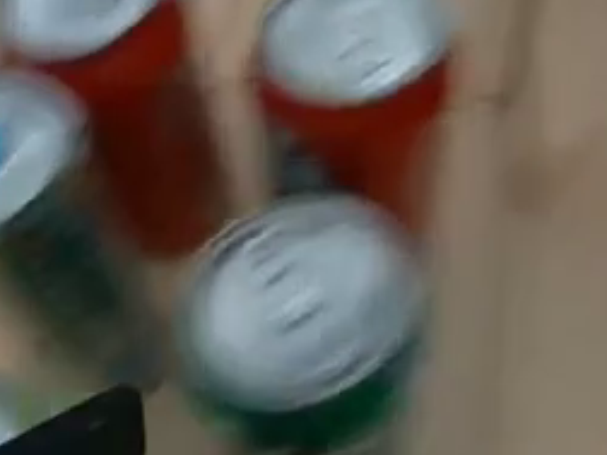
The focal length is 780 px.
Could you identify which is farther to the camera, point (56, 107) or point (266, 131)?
point (266, 131)

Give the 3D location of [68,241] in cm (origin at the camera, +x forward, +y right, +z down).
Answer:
(21.3, -6.3, 0.4)

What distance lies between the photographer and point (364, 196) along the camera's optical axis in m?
0.25

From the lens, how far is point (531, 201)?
1.263ft

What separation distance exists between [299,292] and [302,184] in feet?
0.24

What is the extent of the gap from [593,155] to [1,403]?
1.039ft

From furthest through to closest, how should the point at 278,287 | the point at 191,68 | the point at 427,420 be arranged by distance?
the point at 427,420 > the point at 191,68 > the point at 278,287

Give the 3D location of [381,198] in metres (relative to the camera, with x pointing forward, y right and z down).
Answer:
(0.251, 0.025, -0.009)

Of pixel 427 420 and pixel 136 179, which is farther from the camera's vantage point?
pixel 427 420

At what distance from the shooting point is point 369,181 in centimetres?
24.1

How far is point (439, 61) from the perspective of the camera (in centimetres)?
22.3

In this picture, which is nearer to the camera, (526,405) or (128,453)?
(128,453)

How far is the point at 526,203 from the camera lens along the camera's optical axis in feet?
1.26

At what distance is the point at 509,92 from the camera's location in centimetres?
42.0

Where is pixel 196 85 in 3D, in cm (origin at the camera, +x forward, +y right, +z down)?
(26.8, -3.6, -4.7)

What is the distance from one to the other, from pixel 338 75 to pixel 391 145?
27mm

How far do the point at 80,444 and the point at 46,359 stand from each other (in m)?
0.18

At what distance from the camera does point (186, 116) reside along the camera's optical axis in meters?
0.27

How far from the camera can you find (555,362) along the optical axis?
342 millimetres

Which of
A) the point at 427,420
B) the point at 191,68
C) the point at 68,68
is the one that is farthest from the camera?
the point at 427,420

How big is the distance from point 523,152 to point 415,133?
0.624 ft

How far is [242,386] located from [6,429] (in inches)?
2.15

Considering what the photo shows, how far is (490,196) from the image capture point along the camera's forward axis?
38.7cm
